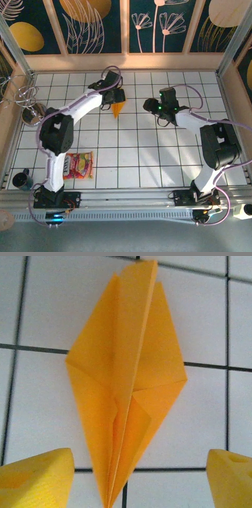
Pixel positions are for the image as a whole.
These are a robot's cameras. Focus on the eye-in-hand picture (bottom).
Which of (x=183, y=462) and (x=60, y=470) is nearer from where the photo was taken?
(x=60, y=470)

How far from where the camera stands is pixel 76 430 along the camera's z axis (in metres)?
0.179

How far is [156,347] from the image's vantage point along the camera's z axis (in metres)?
0.194

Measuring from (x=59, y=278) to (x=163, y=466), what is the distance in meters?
0.196

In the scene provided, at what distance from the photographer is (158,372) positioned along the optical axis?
0.191 m

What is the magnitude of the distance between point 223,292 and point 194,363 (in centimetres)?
8.7

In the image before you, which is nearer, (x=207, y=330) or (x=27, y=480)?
(x=27, y=480)

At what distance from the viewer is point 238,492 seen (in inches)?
2.49

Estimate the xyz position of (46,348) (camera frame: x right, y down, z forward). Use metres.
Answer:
(-0.068, -0.029, 0.183)

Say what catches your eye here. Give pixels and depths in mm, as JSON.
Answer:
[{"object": "plane", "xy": [122, 377], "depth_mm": 168}]

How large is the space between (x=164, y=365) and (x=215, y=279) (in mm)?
113

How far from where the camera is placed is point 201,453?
0.194 m

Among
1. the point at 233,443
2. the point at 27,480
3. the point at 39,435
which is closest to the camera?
the point at 27,480

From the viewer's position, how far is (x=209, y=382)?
203 mm

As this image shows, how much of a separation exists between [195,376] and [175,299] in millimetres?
80

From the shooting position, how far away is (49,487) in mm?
72

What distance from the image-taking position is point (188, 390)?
0.198 metres

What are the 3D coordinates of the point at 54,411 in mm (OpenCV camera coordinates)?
(-60, 25, 178)
